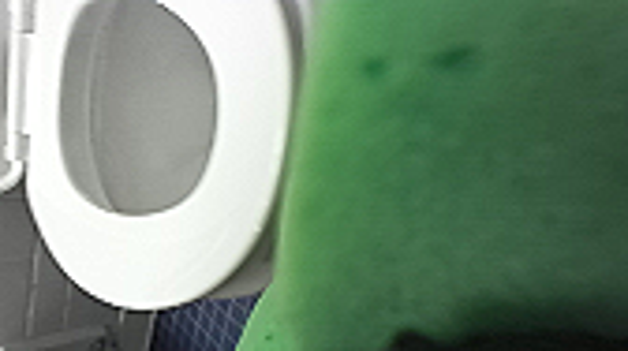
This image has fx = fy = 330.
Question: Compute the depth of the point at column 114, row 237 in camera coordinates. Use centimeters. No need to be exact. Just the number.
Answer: 31

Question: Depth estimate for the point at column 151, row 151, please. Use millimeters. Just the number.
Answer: 489

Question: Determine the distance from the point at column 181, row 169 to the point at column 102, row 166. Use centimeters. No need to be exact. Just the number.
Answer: 10

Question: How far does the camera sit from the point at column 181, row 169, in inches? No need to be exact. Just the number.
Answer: 19

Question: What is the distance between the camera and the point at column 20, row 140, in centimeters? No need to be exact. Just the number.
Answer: 42

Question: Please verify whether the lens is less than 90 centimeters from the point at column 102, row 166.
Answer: Yes

